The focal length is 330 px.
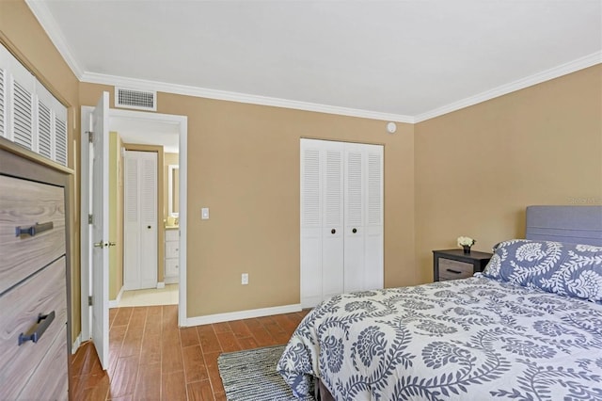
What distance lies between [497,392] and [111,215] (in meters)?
4.20

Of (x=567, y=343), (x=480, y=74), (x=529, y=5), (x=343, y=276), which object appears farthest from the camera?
(x=343, y=276)

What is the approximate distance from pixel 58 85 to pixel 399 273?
13.3ft

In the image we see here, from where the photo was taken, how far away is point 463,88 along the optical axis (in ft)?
10.8

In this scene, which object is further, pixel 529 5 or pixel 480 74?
pixel 480 74

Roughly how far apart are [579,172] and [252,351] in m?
3.00

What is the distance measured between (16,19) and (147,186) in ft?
10.6

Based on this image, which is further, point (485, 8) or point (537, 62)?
point (537, 62)

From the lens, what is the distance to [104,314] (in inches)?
93.3

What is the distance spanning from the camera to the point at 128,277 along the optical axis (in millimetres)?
4664

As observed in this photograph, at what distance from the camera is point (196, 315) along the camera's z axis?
10.7 ft

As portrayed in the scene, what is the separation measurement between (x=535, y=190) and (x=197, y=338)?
3.31 m

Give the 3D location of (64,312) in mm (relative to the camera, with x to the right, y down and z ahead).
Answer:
(-747, 352, 1031)

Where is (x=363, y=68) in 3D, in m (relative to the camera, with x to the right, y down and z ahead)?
(0.54, -1.13, 2.79)

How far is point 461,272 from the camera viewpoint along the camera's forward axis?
122 inches

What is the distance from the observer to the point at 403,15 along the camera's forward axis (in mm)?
2016

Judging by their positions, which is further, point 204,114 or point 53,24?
point 204,114

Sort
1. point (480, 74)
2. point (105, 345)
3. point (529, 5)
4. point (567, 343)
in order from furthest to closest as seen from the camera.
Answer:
point (480, 74) → point (105, 345) → point (529, 5) → point (567, 343)

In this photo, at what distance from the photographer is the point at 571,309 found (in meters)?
1.79

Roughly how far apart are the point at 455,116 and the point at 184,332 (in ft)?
12.1

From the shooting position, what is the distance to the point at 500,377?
1046 mm

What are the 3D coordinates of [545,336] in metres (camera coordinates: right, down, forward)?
(1.04, 0.58, 1.40)

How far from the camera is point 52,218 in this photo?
919mm
